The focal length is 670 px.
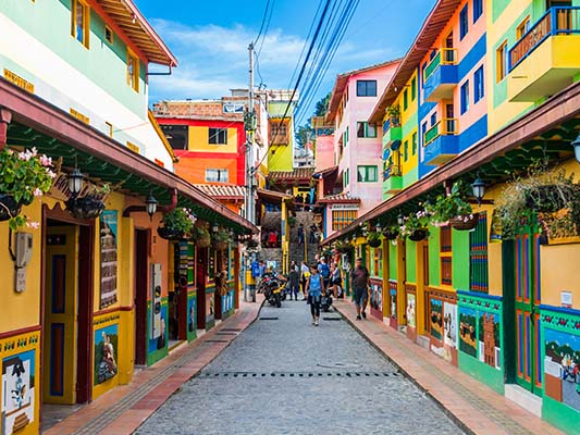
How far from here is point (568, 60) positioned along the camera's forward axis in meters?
13.3

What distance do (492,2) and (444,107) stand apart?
6785 mm

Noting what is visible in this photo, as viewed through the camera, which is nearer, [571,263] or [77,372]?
[571,263]

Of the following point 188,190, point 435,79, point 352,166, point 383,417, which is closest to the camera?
point 383,417

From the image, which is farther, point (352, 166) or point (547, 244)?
point (352, 166)

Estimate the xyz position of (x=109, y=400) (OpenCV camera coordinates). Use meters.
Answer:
(-2.49, 2.52, 9.31)

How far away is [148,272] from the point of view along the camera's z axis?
1210 centimetres

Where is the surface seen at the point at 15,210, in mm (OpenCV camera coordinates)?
(-1971, -51, 4871)

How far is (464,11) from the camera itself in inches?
876

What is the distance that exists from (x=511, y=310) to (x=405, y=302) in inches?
325

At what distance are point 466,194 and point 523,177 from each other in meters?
1.52

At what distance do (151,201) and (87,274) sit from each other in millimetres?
1426

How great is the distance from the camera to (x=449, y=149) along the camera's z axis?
23277 millimetres

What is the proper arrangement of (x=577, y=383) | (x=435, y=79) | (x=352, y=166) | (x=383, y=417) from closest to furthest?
(x=577, y=383) < (x=383, y=417) < (x=435, y=79) < (x=352, y=166)

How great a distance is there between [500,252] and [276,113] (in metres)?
64.0

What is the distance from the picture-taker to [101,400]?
9275 millimetres

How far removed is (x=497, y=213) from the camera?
759cm

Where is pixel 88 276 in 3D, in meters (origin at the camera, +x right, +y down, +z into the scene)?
(-2.72, 0.80, 9.14)

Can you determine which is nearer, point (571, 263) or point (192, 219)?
point (571, 263)

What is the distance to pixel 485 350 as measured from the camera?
33.2ft

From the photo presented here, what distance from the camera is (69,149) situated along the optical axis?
6.27m

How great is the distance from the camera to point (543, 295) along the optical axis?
25.8ft

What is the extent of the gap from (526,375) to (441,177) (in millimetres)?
3007
